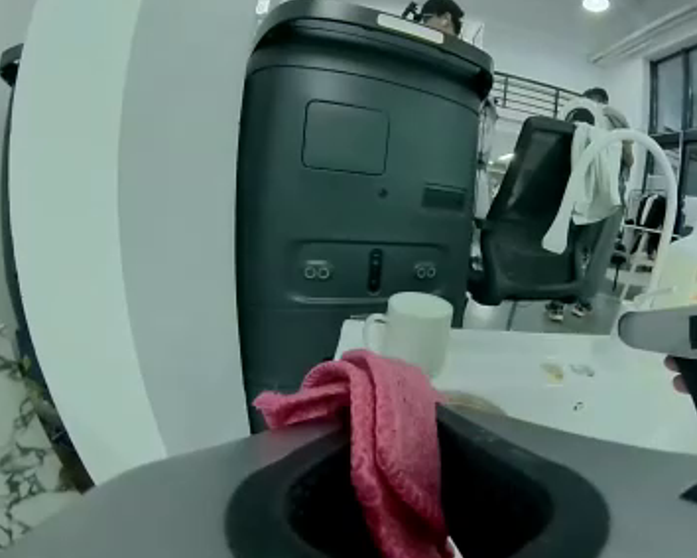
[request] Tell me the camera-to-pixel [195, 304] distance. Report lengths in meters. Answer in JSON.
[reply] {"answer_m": 0.411}
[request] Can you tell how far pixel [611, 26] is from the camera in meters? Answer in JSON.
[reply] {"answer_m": 3.143}
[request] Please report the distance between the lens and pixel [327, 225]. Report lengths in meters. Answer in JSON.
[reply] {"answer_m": 0.568}
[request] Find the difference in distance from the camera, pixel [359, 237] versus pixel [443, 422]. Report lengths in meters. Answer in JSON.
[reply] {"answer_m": 0.495}
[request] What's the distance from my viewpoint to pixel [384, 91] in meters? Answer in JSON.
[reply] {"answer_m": 0.513}
